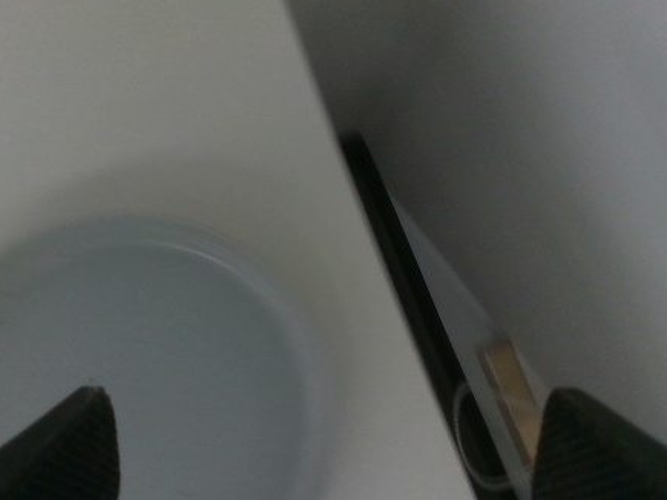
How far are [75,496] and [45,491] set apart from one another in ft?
0.035

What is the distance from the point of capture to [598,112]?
16.92 inches

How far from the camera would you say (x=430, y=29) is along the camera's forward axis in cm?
63.5

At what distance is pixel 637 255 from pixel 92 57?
13.57 inches

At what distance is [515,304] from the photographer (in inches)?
27.39

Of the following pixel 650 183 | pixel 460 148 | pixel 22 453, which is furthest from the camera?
pixel 460 148

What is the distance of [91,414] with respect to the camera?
103mm

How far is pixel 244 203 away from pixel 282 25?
88mm

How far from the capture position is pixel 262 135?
325mm

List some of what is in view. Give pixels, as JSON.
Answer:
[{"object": "dark strip", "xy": [411, 290]}, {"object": "grey bowl", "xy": [103, 384]}]

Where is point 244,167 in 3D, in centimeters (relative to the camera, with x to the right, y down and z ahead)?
(-4.2, -3.8, 32.3)

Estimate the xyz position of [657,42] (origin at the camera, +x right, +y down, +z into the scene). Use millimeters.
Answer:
(159, -103, 357)

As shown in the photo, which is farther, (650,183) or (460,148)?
(460,148)

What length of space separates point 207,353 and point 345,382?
0.064 metres

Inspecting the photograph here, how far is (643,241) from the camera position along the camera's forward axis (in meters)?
0.441

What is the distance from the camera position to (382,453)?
0.314m

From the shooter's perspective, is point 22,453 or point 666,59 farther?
point 666,59

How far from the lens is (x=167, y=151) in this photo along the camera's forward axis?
322mm
